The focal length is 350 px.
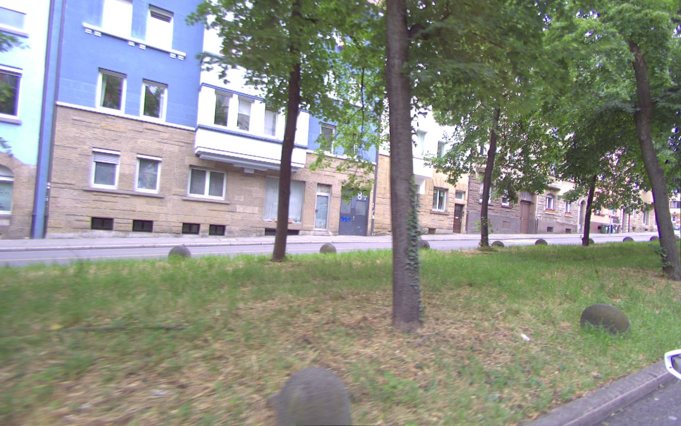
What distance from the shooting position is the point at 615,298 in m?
5.45

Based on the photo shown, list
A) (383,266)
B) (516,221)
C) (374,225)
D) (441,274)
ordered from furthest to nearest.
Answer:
(516,221) > (374,225) > (383,266) > (441,274)

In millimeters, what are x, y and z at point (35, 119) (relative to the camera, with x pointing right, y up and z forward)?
(-12036, 3597, 13661)

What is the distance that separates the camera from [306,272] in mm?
6358

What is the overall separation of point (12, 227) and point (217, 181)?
7.95 m

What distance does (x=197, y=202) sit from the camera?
1675 cm

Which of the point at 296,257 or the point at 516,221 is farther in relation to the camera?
the point at 516,221

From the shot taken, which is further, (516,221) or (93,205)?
(516,221)

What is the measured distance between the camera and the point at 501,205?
93.8 ft

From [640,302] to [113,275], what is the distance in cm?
801

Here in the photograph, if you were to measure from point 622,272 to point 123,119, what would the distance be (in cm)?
1810

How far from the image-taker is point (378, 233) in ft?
72.4

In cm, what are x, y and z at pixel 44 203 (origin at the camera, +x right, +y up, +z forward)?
(-1186, 46, 1386)

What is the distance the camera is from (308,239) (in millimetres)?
16987

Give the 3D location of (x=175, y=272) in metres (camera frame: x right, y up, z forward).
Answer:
(-2.62, -0.86, 5.47)

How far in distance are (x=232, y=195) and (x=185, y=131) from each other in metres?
3.55

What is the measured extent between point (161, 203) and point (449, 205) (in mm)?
18630

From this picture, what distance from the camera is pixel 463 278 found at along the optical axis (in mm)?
6268

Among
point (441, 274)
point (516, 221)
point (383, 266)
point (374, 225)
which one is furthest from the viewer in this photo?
point (516, 221)

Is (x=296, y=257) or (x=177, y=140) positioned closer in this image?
(x=296, y=257)

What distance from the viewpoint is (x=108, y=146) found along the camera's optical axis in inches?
585

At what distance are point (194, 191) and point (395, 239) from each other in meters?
15.2

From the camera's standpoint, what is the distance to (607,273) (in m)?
7.38
